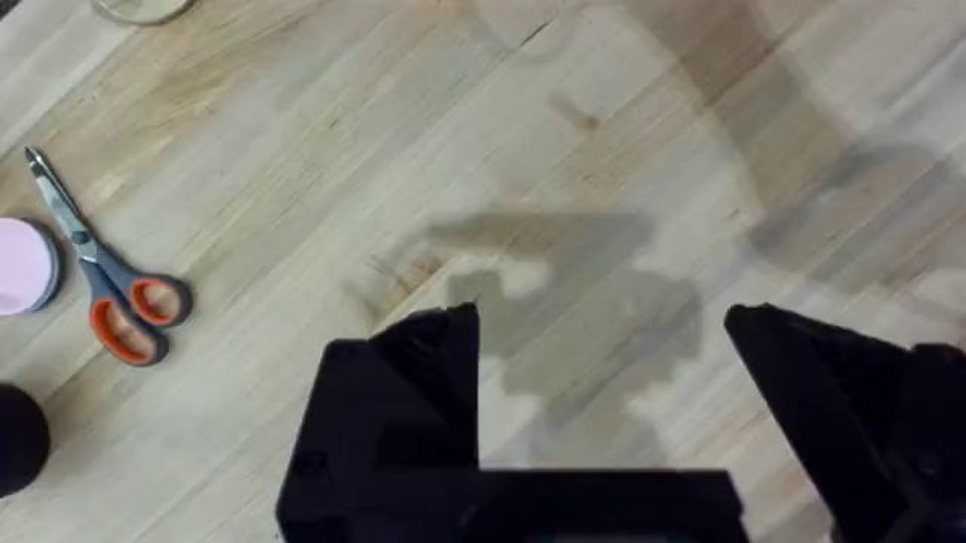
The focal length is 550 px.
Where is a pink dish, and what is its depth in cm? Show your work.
Location: (23, 264)
Opposite edges: (32, 222), (32, 312)
Apparent size = 312 - 222 = 90 px
True size ~ 7.4 cm
Distance = focal length * true size / apparent size = 550 * 7.4 / 90 = 45.2 cm
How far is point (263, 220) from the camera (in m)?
0.451
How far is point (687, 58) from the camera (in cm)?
42.9
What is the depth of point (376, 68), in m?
0.445
